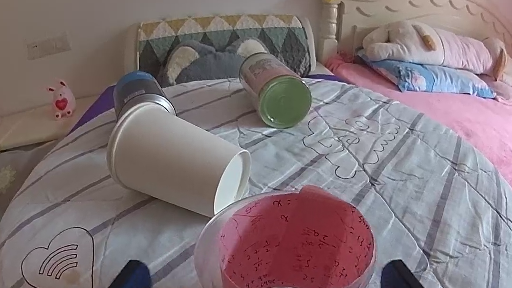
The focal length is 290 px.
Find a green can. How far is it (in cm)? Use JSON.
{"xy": [282, 99], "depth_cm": 32.0}
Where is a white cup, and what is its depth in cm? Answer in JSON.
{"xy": [160, 155], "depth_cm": 18.9}
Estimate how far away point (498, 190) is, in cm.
23.1
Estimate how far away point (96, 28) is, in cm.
101.4
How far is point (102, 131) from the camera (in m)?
0.33
